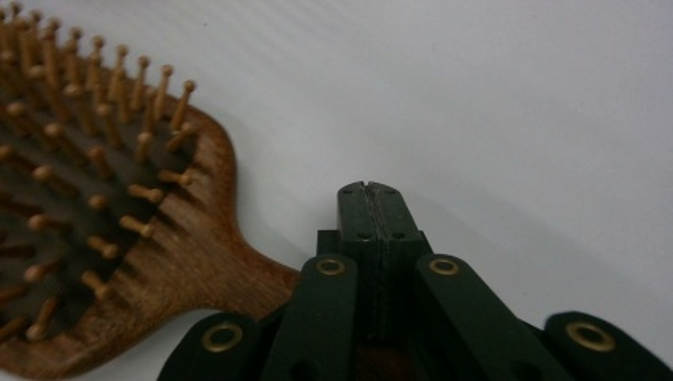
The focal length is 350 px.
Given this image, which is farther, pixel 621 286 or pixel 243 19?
pixel 243 19

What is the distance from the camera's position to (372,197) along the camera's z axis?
9.2 centimetres

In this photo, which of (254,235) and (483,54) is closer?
(254,235)

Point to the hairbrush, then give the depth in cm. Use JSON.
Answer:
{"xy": [119, 215], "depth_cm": 8.7}

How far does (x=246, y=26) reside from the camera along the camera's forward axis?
0.482ft

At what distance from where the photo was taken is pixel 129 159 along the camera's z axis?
9.2 cm

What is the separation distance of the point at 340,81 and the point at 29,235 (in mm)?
109

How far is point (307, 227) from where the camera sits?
0.11 meters

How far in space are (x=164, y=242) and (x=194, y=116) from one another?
0.117 ft

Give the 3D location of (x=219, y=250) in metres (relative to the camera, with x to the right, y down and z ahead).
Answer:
(-0.029, 0.015, 0.087)

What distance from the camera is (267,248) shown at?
0.337 feet

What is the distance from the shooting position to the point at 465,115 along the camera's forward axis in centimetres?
13.8

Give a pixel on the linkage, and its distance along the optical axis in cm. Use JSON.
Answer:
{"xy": [369, 215], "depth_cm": 8.5}

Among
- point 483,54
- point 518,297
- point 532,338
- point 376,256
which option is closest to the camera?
point 532,338

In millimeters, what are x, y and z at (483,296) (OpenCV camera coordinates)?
(26, 19, 62)

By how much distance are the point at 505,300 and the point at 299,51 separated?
0.12m

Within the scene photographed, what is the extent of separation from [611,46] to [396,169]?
0.427 ft

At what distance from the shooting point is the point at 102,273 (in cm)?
8.2

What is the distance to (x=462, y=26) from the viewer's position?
0.522 feet
